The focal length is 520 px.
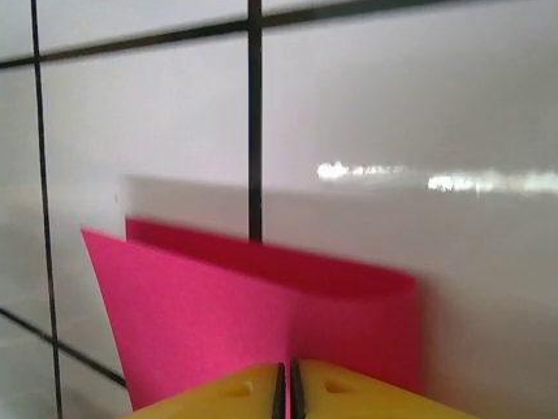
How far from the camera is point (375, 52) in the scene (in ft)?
0.294

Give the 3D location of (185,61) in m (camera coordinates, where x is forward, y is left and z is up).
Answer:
(0.122, 0.022, 0.035)

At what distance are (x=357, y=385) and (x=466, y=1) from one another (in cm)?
6.1

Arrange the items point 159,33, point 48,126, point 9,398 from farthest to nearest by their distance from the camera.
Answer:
point 9,398 → point 48,126 → point 159,33

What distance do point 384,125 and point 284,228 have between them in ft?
0.103

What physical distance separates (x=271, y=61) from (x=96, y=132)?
0.070m

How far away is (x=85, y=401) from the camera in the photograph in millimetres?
177

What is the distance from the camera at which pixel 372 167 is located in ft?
0.305

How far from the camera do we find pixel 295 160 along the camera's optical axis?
104 mm

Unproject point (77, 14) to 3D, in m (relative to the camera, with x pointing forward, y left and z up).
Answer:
(0.150, 0.060, 0.058)

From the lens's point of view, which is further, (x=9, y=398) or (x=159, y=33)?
(x=9, y=398)

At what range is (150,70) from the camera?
131 millimetres

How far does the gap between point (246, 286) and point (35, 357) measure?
13.7 cm

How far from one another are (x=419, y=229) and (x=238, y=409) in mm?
42

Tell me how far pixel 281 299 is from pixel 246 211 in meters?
0.026

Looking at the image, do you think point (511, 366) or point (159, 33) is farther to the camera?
point (159, 33)

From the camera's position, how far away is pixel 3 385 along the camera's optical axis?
0.226m

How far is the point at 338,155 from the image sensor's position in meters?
0.097

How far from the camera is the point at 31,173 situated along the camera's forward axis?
0.597 feet

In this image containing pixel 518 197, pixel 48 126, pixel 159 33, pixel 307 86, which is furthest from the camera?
pixel 48 126

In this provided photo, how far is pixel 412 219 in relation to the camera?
0.089 metres

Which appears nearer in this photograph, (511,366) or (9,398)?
(511,366)

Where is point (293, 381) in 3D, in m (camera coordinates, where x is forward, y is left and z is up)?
(0.082, -0.002, -0.027)
